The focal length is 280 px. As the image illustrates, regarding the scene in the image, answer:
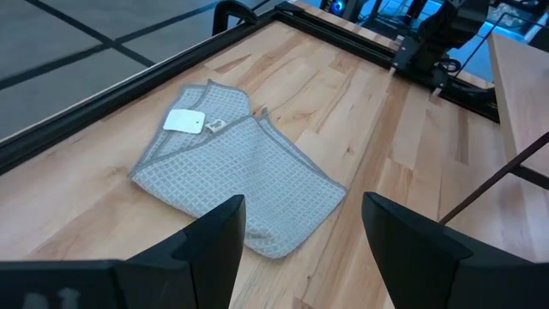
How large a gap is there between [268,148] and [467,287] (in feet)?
1.097

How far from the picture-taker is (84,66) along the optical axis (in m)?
1.766

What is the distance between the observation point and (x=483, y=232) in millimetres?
378

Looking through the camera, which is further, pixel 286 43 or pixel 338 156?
pixel 286 43

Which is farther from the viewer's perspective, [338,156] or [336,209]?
[338,156]

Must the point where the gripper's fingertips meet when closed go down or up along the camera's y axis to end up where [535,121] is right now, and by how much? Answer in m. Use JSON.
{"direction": "up", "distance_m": 0.059}

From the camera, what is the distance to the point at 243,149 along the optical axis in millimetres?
352

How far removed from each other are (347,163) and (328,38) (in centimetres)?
40.0

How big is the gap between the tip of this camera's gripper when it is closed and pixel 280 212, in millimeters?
206

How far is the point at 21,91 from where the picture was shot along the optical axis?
4.942 ft

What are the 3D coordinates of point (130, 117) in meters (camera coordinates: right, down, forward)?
(-0.198, -0.055, 0.375)

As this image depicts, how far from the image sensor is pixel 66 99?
154.3 cm

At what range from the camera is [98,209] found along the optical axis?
28.2 cm

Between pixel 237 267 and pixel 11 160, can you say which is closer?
pixel 237 267

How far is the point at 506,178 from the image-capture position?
47.2 cm

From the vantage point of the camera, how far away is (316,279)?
0.284 m

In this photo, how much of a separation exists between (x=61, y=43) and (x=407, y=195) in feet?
7.770

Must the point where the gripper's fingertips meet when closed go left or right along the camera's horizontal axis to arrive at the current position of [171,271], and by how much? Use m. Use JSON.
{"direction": "left", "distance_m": 0.029}

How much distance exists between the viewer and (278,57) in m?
0.571

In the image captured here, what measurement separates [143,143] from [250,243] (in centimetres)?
18.9

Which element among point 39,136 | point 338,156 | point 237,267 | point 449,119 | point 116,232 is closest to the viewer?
point 237,267

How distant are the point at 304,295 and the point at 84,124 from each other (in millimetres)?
332

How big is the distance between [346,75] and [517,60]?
27.8cm

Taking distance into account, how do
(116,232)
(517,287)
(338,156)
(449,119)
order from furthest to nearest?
(449,119), (338,156), (116,232), (517,287)

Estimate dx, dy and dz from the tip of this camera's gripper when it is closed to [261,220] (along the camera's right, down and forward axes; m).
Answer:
(-0.026, 0.044, 0.171)

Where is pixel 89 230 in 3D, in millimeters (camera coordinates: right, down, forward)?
(-182, 71, 267)

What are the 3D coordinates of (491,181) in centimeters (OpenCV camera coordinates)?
(20.6, 2.3, 26.4)
